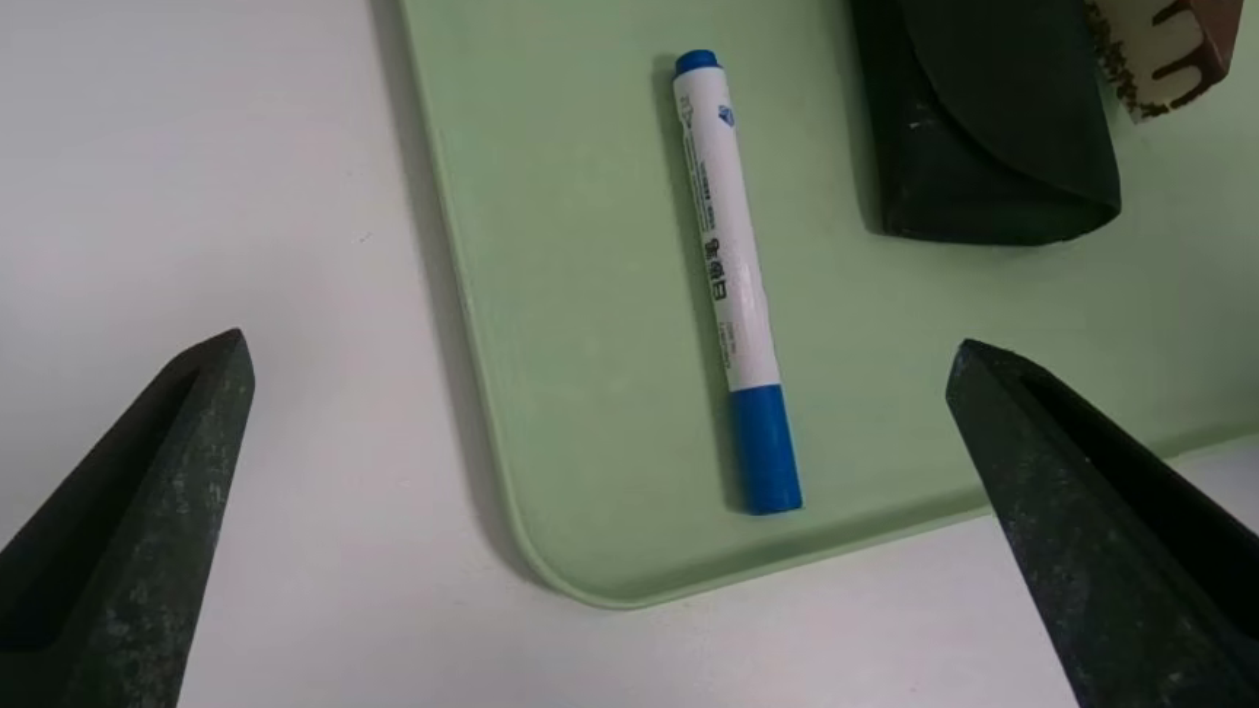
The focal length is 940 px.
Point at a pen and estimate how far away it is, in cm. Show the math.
Location: (736, 278)
Edges: (696, 50), (774, 512)
Size in the image = sqrt((774 - 696)**2 + (512 - 50)**2) = 469 px
True size ~ 14.3 cm
Distance = focal length * true size / size in the image = 940 * 14.3 / 469 = 28.7 cm
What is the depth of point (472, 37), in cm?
28.8
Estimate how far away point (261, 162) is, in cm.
27.0
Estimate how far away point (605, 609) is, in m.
0.277
